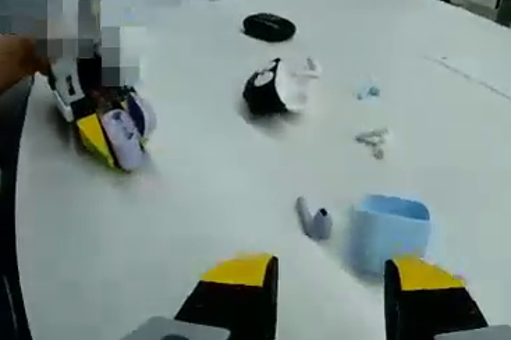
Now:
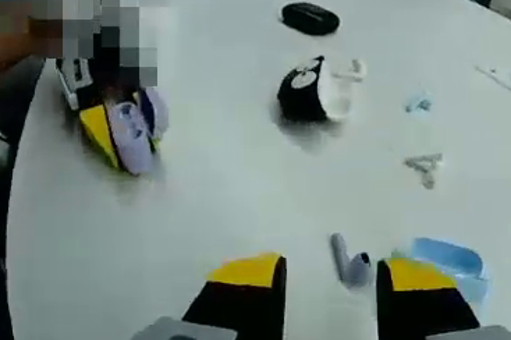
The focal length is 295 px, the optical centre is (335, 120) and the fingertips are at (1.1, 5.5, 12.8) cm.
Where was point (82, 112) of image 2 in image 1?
[78, 121]
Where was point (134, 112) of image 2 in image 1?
[124, 118]
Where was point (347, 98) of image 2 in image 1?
[304, 91]
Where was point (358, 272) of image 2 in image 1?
[319, 224]
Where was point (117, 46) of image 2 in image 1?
[99, 63]
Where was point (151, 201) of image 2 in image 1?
[144, 194]
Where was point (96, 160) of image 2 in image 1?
[92, 163]
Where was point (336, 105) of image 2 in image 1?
[294, 98]
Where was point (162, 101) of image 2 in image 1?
[148, 106]
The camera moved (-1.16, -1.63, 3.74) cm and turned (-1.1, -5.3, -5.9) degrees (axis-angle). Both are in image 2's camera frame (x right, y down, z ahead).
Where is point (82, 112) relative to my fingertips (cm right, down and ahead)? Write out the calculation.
Same point in image 1: (78, 121)
Lens distortion: too large to triangulate
Depth by eye ≈ 15.4 cm
Right of the camera ≈ -18.2 cm
Down from the camera ≈ -0.6 cm
Offset = (right, down, depth) - fingertips = (-18.2, -0.6, 15.4) - (1.1, 5.5, 12.8) = (-19.3, -6.1, 2.6) cm
Is that point where the fingertips would close? no
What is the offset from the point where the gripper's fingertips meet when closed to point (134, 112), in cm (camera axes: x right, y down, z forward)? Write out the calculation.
Same point in image 1: (124, 118)
Lens distortion: too large to triangulate
Depth by eye ≈ 17.0 cm
Right of the camera ≈ -14.0 cm
Down from the camera ≈ -0.6 cm
Offset = (right, down, depth) - fingertips = (-14.0, -0.6, 17.0) - (1.1, 5.5, 12.8) = (-15.1, -6.1, 4.2) cm
Is that point where the fingertips would close? no
